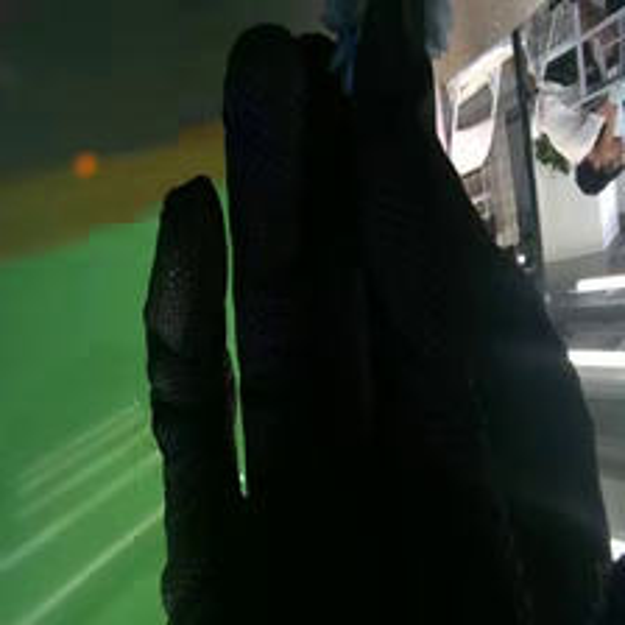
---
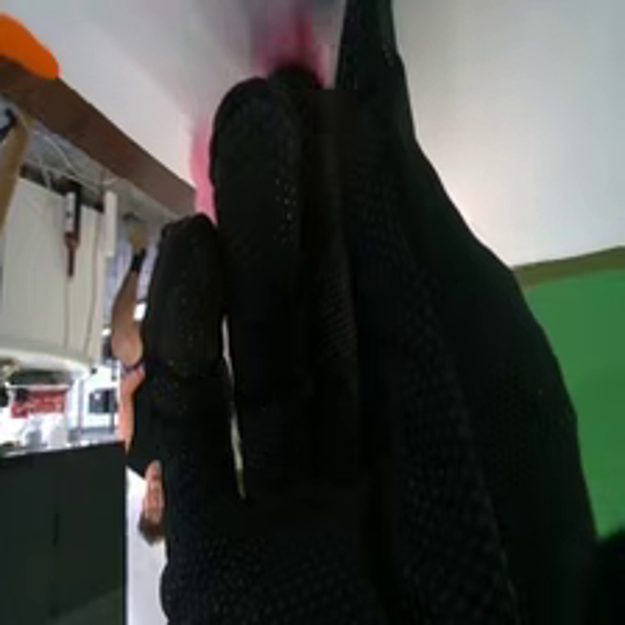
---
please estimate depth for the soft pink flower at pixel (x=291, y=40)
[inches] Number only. 4.2
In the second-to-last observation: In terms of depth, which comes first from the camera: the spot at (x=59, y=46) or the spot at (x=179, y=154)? spot at (x=59, y=46)
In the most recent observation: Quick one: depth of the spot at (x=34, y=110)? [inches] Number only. 4.8
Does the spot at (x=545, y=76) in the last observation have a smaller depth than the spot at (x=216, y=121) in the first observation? yes
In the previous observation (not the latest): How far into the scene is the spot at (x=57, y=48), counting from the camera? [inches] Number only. 5.0
